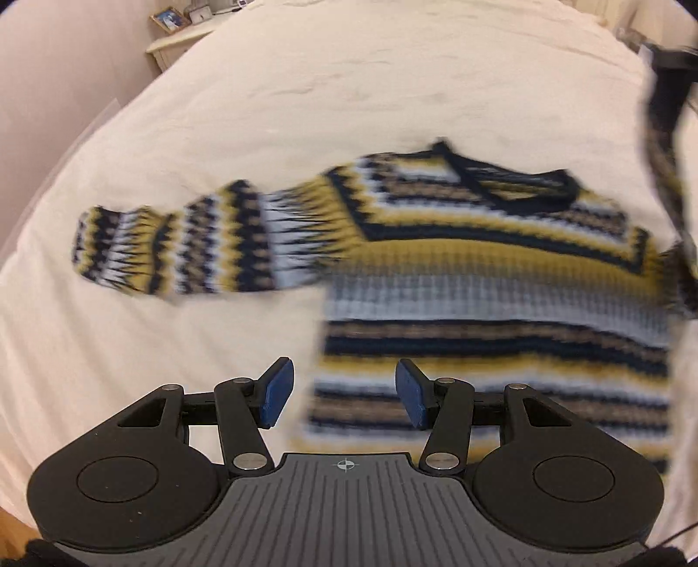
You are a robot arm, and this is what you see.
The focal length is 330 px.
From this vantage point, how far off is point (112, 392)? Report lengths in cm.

23.6 centimeters

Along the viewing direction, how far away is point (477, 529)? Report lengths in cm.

4.1 centimeters

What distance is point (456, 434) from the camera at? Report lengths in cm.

7.0 centimeters

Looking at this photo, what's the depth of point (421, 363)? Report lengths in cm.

23.9 centimeters

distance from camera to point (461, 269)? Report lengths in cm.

27.2 centimeters

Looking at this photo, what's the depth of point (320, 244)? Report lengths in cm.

29.2 centimeters

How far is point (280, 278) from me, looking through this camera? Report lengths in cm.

28.5 centimeters

